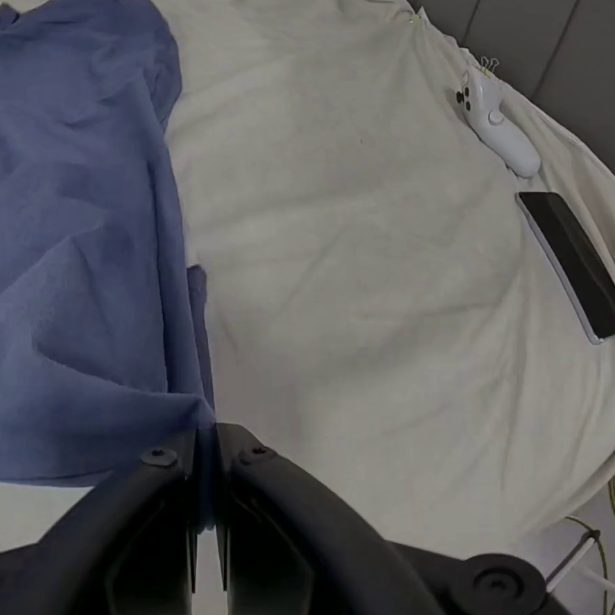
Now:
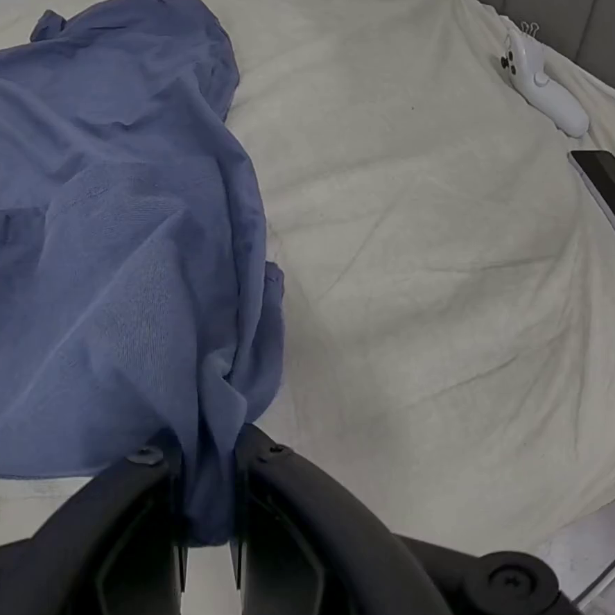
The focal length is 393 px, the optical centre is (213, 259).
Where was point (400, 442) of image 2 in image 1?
hidden
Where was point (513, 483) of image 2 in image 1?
[437, 529]
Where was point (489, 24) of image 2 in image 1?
[449, 56]
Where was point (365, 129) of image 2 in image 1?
[310, 161]
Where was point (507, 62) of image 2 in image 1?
[462, 97]
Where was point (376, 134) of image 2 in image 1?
[320, 167]
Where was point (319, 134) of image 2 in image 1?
[263, 164]
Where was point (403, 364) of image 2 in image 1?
[329, 411]
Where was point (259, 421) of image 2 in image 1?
hidden
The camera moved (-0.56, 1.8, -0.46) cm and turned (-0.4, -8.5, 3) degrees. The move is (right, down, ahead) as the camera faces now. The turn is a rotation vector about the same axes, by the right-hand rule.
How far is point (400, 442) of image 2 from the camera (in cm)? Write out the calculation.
Match in image 1: hidden, so can't triangulate
Depth by eye ~ 14.8 cm
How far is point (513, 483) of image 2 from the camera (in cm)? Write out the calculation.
Match in image 1: (437, 529)
Lens distortion: too large to triangulate
Depth by eye ~ 12.6 cm
